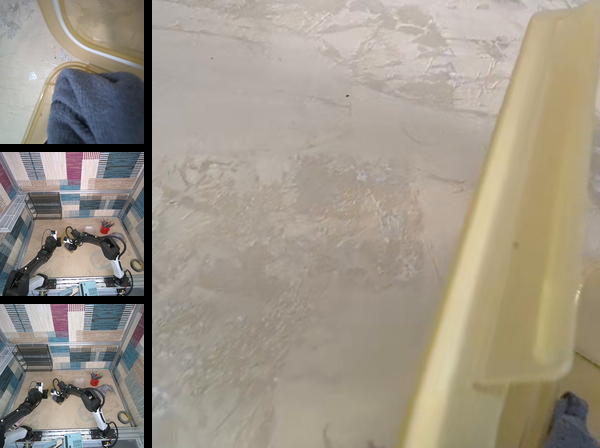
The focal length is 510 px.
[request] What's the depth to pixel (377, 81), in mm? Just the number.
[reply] 340
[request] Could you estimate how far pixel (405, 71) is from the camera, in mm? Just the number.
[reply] 350
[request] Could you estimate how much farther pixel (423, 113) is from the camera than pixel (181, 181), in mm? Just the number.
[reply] 58
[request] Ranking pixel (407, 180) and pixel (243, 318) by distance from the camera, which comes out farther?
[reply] pixel (407, 180)
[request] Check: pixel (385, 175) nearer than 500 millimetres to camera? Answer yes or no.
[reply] Yes.
